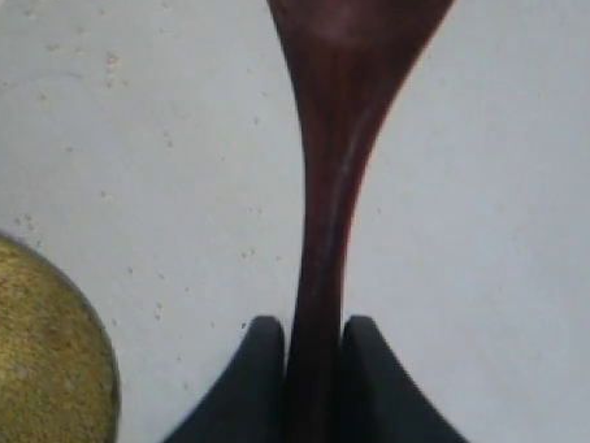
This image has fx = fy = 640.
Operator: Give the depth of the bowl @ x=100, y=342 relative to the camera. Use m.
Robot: About 0.234 m
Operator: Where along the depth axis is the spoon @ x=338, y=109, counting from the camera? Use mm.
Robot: About 99 mm
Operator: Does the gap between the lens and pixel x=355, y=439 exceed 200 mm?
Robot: Nope
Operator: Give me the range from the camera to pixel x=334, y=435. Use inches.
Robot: About 4.2 in
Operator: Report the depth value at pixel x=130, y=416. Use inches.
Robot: About 12.1 in
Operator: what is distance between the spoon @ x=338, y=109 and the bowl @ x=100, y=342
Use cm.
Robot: About 16.6 cm
